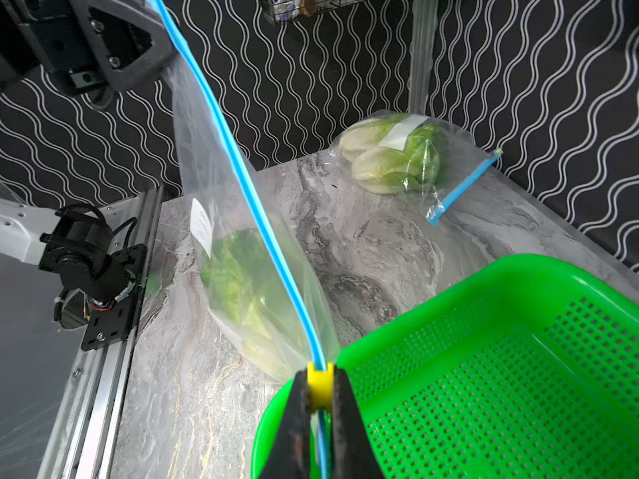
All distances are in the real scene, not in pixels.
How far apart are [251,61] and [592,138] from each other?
2.093 feet

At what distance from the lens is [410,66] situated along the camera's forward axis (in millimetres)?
711

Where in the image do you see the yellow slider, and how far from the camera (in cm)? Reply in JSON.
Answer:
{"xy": [319, 384], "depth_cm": 8.5}

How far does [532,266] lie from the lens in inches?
11.81

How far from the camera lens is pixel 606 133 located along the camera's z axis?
0.370 metres

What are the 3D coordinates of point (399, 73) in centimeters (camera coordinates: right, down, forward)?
(21.7, -42.0, 71.6)

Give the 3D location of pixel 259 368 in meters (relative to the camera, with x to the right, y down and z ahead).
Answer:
(-0.080, 0.161, 0.365)

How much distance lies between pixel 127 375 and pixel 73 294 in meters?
0.177

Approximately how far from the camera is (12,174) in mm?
593

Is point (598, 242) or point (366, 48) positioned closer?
point (598, 242)

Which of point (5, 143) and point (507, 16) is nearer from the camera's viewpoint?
point (507, 16)

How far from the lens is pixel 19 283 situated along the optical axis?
553 millimetres

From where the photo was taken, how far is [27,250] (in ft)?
1.192

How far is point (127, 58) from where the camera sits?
210 mm

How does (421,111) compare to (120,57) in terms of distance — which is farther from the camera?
(421,111)

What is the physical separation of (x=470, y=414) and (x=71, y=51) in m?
0.482

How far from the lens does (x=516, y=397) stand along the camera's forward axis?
299 mm

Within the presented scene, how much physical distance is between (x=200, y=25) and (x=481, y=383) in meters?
0.736
